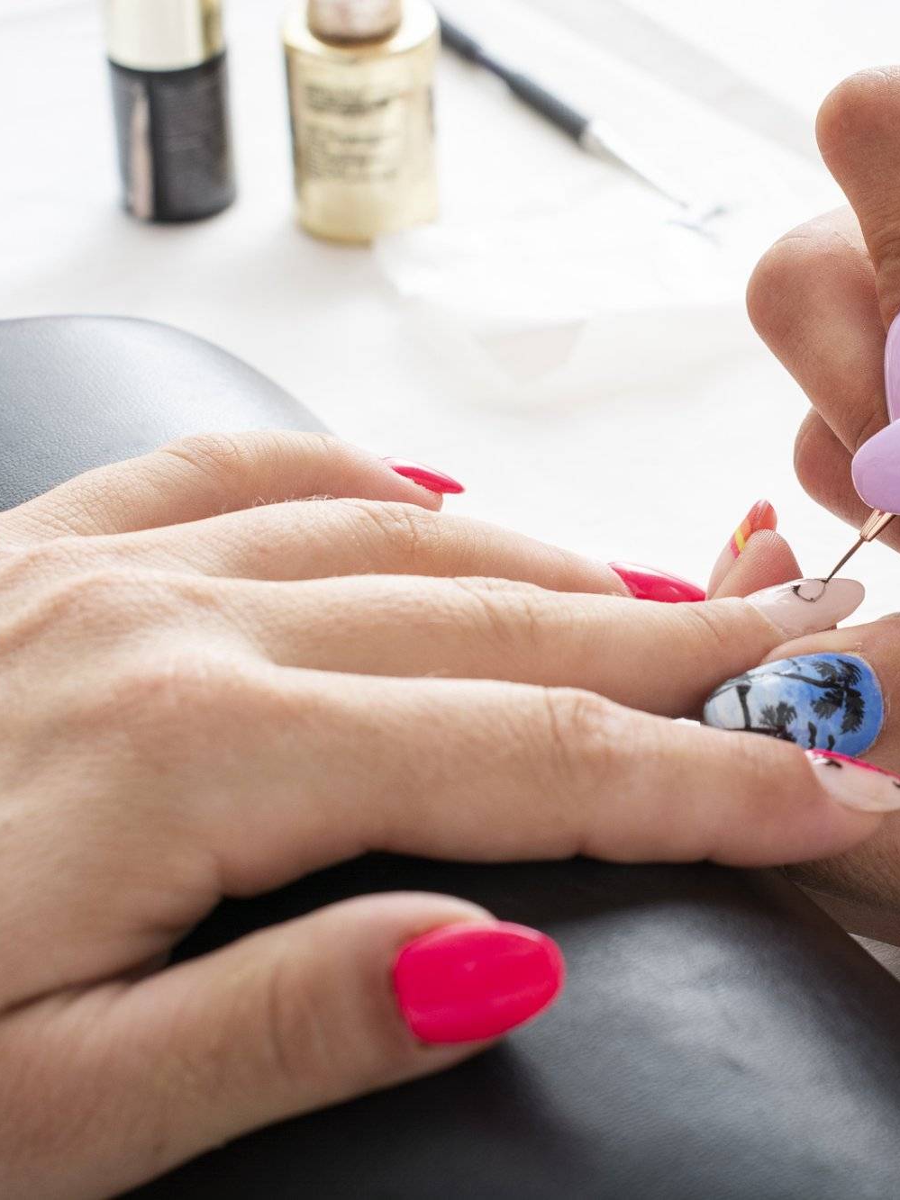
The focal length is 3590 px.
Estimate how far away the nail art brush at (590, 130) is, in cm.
67.6
